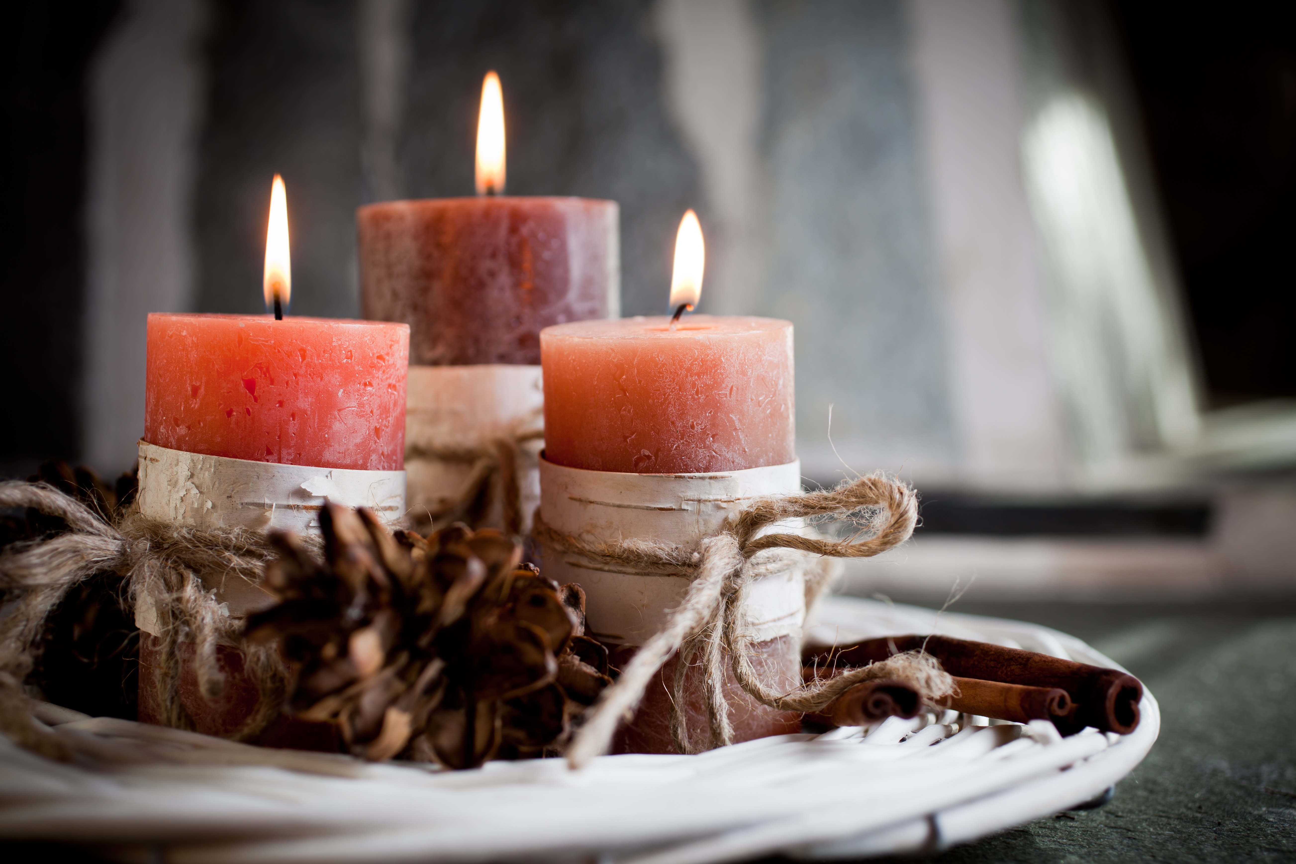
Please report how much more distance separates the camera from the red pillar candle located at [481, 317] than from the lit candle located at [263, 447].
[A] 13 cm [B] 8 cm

B

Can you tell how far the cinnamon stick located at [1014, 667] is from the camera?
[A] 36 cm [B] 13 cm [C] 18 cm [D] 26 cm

A

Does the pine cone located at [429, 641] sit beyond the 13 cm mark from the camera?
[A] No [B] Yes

B

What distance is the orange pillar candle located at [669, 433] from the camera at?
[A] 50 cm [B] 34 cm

B

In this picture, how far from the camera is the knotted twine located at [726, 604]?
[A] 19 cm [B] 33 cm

B

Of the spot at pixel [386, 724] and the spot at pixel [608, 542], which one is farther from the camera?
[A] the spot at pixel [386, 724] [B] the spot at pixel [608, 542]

B

